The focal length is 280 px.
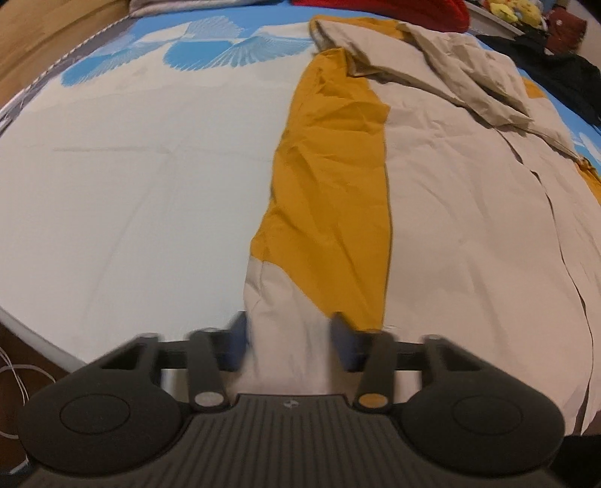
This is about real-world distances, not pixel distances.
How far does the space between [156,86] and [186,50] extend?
0.143 meters

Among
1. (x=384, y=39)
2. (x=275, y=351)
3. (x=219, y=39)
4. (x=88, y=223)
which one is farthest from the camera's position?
(x=219, y=39)

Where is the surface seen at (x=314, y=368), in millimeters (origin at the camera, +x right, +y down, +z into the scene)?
(12, 69, 154)

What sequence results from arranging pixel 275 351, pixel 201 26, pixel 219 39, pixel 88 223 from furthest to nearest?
pixel 201 26 > pixel 219 39 > pixel 88 223 > pixel 275 351

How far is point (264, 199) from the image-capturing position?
214 millimetres

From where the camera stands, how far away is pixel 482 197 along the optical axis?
0.223 metres

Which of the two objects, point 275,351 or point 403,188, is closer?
point 275,351

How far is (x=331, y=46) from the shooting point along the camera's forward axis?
0.999ft

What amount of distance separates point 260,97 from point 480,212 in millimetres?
266

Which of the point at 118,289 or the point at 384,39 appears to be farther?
the point at 384,39

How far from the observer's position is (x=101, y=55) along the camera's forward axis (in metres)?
0.419

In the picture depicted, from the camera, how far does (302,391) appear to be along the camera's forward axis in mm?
147

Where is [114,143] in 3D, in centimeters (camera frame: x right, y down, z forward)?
(-20.4, -12.2, 25.3)

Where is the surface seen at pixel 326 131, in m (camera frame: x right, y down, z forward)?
(0.029, -0.105, 0.231)

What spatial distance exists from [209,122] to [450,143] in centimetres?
26.1

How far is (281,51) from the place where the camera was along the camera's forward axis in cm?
37.2

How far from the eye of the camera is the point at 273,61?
0.349 m

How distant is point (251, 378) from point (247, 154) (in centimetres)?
18.5

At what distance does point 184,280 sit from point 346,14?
0.812 metres

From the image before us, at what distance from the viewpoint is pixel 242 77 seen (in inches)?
12.47

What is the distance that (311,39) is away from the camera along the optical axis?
41.2 centimetres

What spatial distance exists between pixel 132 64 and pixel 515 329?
0.653 m

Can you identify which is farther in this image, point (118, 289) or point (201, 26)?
point (201, 26)
